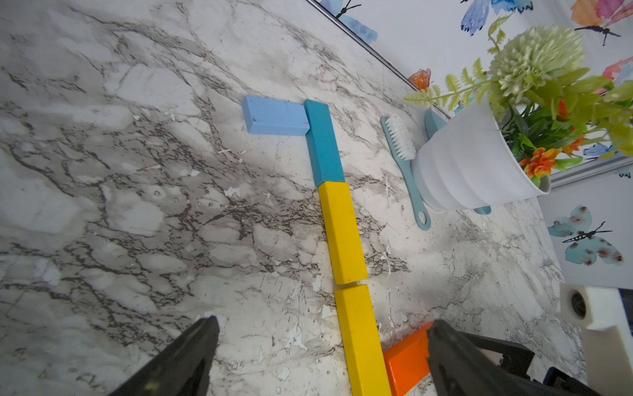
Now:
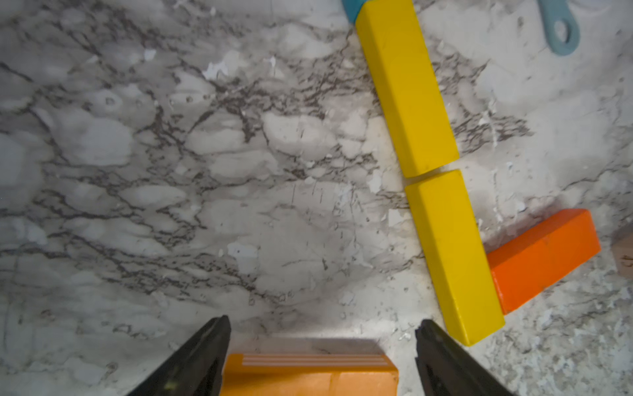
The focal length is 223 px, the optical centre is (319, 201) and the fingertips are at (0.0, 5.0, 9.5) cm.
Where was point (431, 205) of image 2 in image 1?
[349, 305]
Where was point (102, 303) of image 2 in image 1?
[78, 348]
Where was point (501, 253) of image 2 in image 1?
[392, 351]
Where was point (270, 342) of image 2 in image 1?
out of view
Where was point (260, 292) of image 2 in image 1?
[219, 359]
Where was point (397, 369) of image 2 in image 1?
out of view
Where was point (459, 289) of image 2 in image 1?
[364, 373]
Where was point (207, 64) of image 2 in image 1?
[229, 187]
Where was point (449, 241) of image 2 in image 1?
[359, 333]
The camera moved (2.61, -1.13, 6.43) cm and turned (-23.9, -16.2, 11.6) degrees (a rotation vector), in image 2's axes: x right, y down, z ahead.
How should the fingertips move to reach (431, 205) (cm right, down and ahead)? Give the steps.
In image 1: (349, 305)
Lens distortion: small, but non-square pixels can throw off triangulation
Depth ≈ 12.0 cm
Right of the camera = (x − centre x) × depth / focal length = (431 − 319) × 12.0 / 223 = 6.0 cm
Down from the camera = (y − centre y) × depth / focal length = (205 − 201) × 12.0 / 223 = 0.2 cm
From the fingertips = (right, down, depth) − fingertips = (6.0, 0.2, 12.0) − (0.0, 5.0, 9.5) = (6.0, -4.8, 2.5) cm
Is that point where the fingertips would close? no
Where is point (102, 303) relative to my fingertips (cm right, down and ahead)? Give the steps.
In image 1: (78, 348)
Lens distortion: small
Corrected for the turn = (78, 348) rotated by (23.9, 16.2, -11.6) degrees = (223, 249)
Disparity in x = 223 − 102 = 121 px
Pixels from centre = 223 − 319 = -96 px
Depth = (focal length × move right − pixels from centre × move ahead) / disparity = (223 × 2.61 − (-96) × 6.43) / 121 = (582.03 − (-617.28)) / 121 = 1199.31 / 121 = 9.9 cm
Right of the camera ≈ -9.7 cm
Down from the camera ≈ 4.3 cm
From the fingertips = (right, down, depth) − fingertips = (-9.7, 4.3, 9.9) − (0.0, 5.0, 9.5) = (-9.7, -0.7, 0.4) cm
Is that point where the fingertips would close? no
